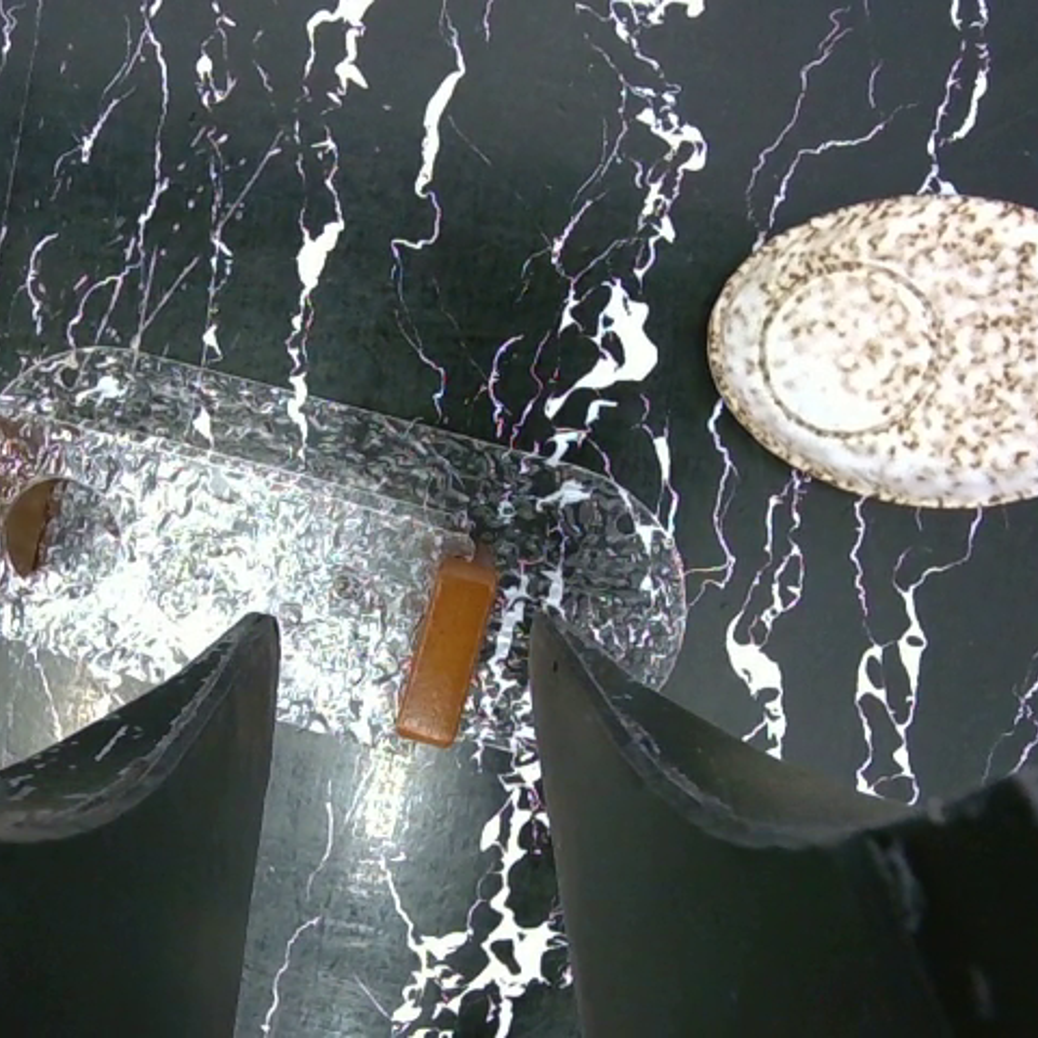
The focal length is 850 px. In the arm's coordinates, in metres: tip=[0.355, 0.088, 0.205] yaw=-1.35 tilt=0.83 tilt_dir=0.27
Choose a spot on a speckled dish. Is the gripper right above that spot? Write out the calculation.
Speckled dish: at (907, 344)
Where the gripper would land: (432, 576)
Offset right in the image ~ 0.180 m
Offset up in the image ~ 0.081 m
Image right, in the arm's axes = (cos(yaw), sin(yaw)) = (cos(-1.35), sin(-1.35)) = (0.219, -0.976)
Image up, in the arm's axes = (-sin(yaw), cos(yaw)) = (0.976, 0.219)
Move = offset right * image right + offset up * image up = 0.180 * (0.219, -0.976) + 0.081 * (0.976, 0.219) = (0.118, -0.158) m
Goal = tip + move = (0.355, 0.088) + (0.118, -0.158) = (0.473, -0.070) m
Length of the move = sqrt(0.118**2 + (-0.158)**2) = 0.197 m
Lined up (within 0.02 m)? 0.197 >= 0.02, so no
